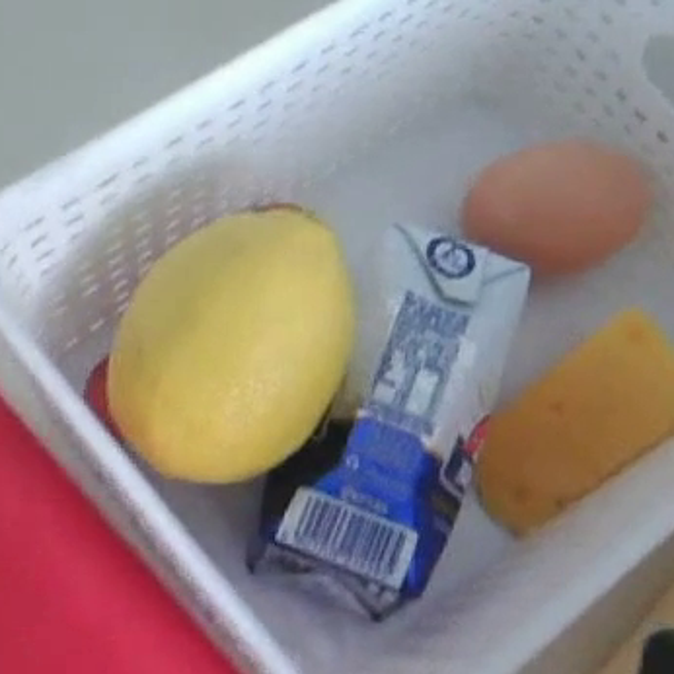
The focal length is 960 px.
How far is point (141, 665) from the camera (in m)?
0.259
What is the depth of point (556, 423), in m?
0.277
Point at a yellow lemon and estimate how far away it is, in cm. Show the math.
Location: (234, 339)
Edge pixels: (169, 475), (301, 210)
Size in the image = sqrt((301 - 169)**2 + (475 - 210)**2) = 296 px
Actual size ~ 7.1 cm
Depth = focal length * actual size / size in the image = 960 * 7.1 / 296 = 23.0 cm
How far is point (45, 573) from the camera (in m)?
0.262
